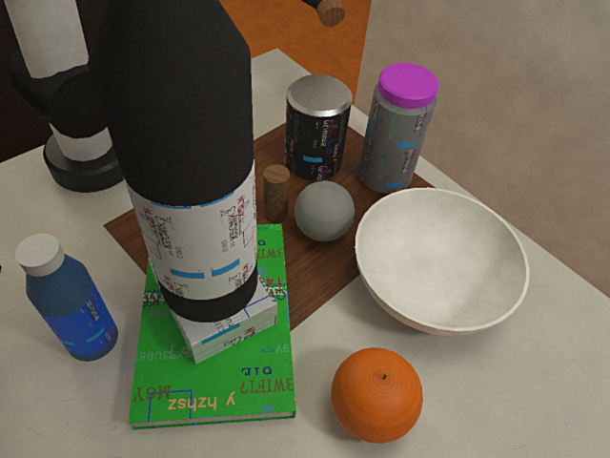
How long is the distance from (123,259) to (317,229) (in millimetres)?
213

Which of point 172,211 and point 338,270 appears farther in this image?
point 338,270

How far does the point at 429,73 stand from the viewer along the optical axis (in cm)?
52.9

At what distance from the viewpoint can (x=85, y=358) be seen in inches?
18.21

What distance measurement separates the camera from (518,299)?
0.466 m

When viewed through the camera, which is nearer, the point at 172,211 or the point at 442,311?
the point at 172,211

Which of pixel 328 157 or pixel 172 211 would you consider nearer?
pixel 172 211

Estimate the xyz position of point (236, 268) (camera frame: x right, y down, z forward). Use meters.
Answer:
(-0.053, 0.031, 0.388)

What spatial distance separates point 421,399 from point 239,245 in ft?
0.649

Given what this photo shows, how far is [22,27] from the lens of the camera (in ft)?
1.485

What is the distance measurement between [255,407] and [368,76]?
755 millimetres

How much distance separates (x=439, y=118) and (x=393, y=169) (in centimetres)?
38.7

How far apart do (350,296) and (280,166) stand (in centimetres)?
15.8

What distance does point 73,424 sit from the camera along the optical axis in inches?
17.06

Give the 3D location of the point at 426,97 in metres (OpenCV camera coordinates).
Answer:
(0.123, -0.133, 0.506)

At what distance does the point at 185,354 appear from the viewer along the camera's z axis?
456mm

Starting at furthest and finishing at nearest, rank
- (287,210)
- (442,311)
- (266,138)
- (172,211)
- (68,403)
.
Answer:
(266,138), (287,210), (442,311), (68,403), (172,211)

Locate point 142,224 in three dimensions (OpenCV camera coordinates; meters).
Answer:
(-0.113, -0.003, 0.348)

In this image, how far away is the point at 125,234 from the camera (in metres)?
0.558

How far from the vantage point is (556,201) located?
2.645ft

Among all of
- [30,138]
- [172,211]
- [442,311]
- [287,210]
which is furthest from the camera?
[30,138]

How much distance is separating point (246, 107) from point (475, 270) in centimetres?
35.4

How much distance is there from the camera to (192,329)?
0.428 meters
